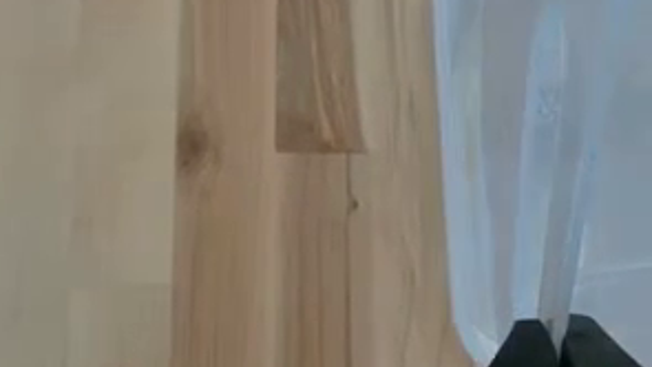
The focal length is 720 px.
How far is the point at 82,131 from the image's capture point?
346mm

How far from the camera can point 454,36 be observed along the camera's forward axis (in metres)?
0.338

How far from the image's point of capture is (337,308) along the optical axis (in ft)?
1.056

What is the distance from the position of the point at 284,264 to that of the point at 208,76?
0.093 m

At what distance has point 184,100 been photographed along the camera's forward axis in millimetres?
344

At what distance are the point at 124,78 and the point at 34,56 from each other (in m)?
0.041

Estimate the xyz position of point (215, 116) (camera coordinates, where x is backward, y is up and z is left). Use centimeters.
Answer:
(-34.2, 3.0, 4.7)

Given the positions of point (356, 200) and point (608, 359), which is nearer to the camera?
point (608, 359)

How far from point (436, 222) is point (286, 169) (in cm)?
7.2

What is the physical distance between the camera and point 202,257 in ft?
1.087

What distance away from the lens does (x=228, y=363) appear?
322 millimetres

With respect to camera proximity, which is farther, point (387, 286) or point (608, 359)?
point (387, 286)

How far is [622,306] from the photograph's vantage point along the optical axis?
0.277 m

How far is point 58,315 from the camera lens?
13.08 inches

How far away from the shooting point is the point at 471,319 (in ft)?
1.029

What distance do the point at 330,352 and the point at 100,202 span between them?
12.1cm

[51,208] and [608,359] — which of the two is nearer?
[608,359]

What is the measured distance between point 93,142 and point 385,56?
136 millimetres

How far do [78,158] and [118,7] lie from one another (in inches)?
2.80

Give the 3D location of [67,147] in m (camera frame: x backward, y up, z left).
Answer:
(-0.345, 0.015, 0.111)

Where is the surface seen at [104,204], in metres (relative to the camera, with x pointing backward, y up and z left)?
(-0.339, -0.010, 0.094)
